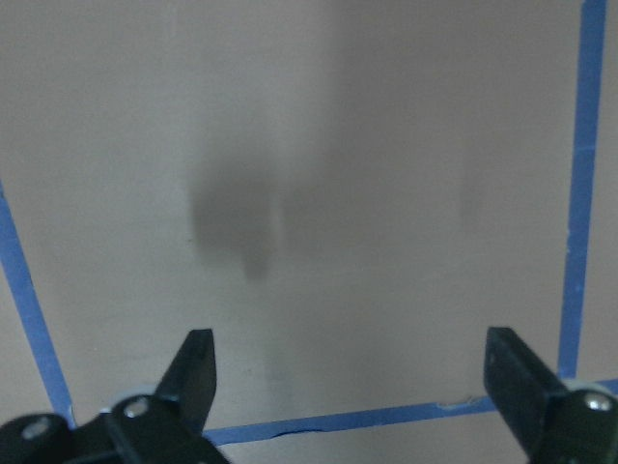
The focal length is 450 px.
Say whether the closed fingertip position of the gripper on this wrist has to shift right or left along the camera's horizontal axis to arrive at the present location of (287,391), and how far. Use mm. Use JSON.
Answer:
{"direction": "left", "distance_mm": 26}

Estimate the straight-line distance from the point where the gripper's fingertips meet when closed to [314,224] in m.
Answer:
0.05

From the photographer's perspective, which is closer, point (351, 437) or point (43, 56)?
point (43, 56)

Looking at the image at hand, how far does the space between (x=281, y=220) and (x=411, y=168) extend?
5.8 centimetres

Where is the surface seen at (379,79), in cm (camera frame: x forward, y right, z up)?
(17.5, 2.4, 5.8)

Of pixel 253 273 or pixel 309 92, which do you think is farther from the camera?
pixel 253 273

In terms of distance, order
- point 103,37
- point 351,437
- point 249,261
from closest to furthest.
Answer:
point 103,37, point 249,261, point 351,437

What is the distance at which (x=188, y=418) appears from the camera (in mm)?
115

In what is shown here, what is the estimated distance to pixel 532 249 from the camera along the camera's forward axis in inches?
7.85

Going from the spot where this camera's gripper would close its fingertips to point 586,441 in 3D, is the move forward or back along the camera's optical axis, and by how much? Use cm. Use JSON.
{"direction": "back", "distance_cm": 7.4}

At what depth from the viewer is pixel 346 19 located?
0.17 meters

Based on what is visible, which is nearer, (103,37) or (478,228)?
(103,37)

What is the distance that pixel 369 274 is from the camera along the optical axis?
199mm

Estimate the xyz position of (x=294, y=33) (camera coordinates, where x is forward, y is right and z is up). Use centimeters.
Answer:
(16.9, -0.9, 7.4)

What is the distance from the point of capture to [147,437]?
89mm

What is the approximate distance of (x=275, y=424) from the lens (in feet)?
0.72

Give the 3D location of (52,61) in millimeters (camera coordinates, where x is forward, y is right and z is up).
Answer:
(167, -98, 63)

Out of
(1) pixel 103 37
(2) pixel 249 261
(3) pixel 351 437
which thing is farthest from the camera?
(3) pixel 351 437

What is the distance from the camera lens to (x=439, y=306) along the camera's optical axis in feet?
0.67

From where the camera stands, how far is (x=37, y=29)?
164 mm

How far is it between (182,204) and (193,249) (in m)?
0.02

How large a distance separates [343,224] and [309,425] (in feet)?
0.34

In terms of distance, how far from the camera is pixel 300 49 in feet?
0.56

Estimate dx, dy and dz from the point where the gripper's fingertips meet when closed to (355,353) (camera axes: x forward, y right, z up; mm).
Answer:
(51, 7, -19)

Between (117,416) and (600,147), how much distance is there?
199mm

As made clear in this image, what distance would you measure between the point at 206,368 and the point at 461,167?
0.13m

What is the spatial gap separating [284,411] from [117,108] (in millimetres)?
154
